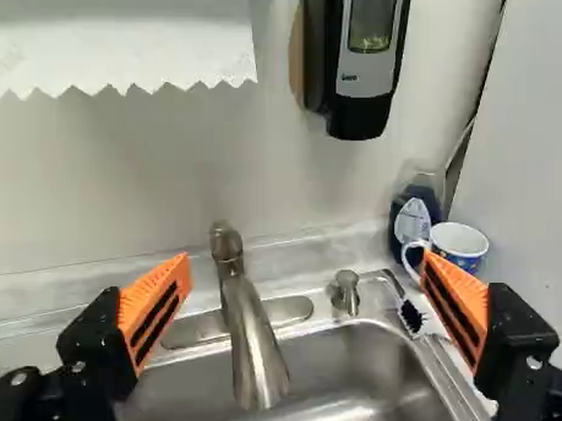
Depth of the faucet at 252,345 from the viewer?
Around 278 millimeters

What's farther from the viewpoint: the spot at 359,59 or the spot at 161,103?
The spot at 161,103

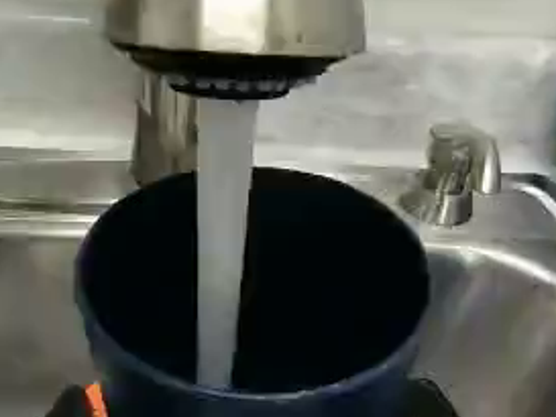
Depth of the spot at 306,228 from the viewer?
Around 131 millimeters

